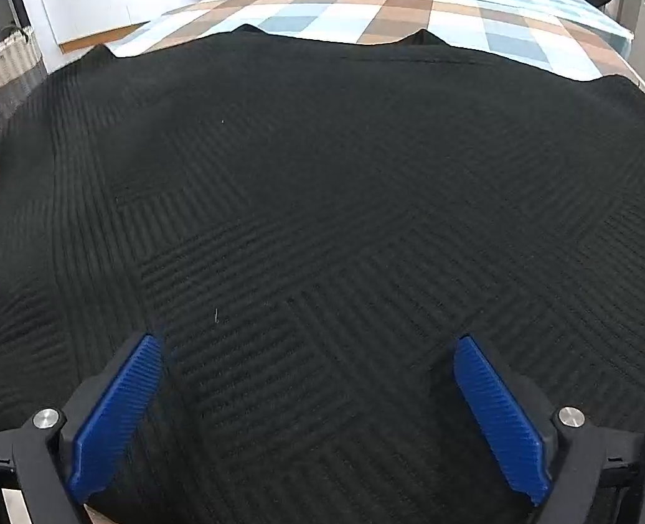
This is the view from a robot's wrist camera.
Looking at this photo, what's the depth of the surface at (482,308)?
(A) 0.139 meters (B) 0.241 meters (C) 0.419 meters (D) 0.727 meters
A

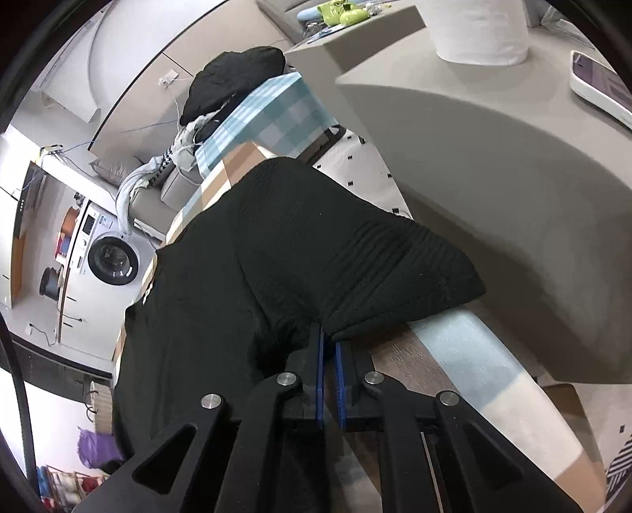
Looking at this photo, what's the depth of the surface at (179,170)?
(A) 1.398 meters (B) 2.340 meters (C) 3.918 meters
A

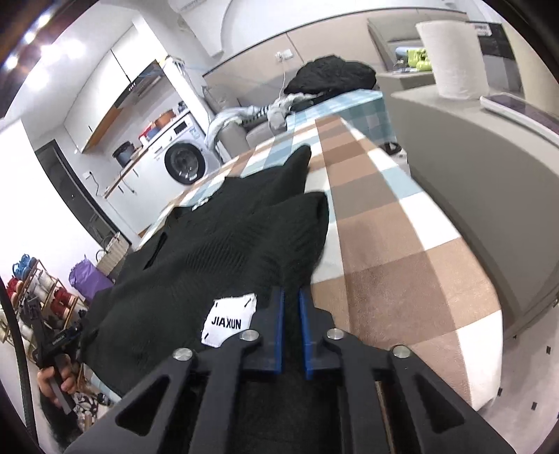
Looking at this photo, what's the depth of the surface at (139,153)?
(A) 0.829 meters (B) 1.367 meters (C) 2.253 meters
C

